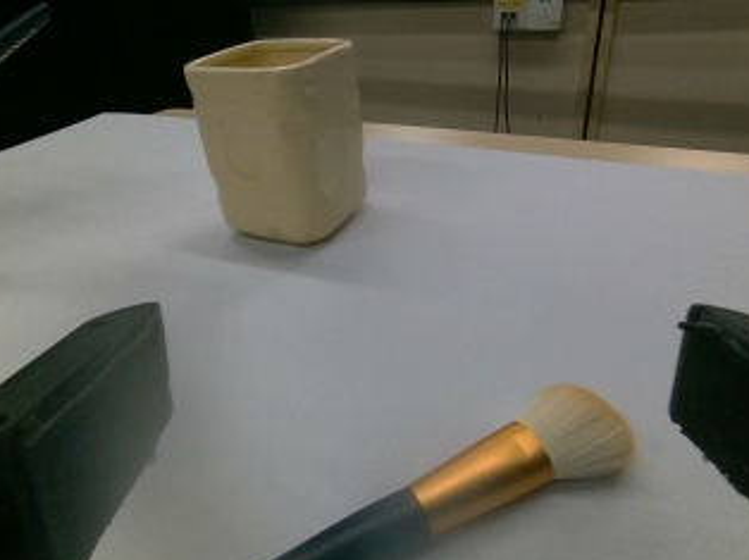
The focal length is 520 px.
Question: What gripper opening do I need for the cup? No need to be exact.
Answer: approx. 0.10 m

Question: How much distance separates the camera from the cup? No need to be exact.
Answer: approx. 0.28 m

